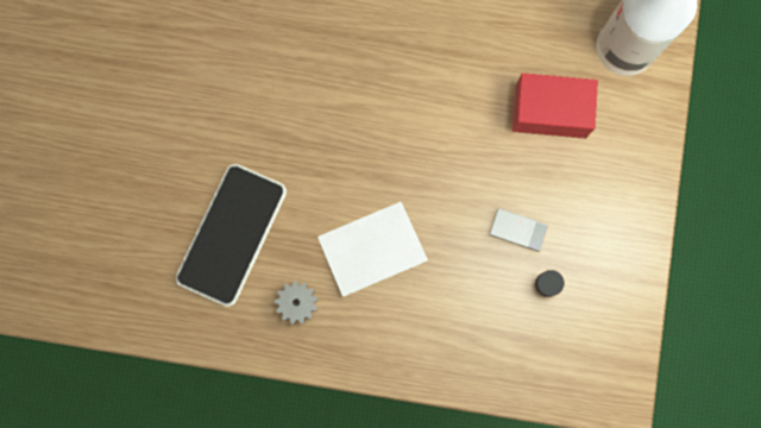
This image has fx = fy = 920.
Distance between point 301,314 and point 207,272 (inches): 4.5
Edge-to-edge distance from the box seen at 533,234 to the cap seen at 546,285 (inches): 0.9
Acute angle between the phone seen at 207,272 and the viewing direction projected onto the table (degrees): 21
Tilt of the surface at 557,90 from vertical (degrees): 90
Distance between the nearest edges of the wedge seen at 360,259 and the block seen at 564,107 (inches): 5.9
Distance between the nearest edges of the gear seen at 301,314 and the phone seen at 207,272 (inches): 1.5
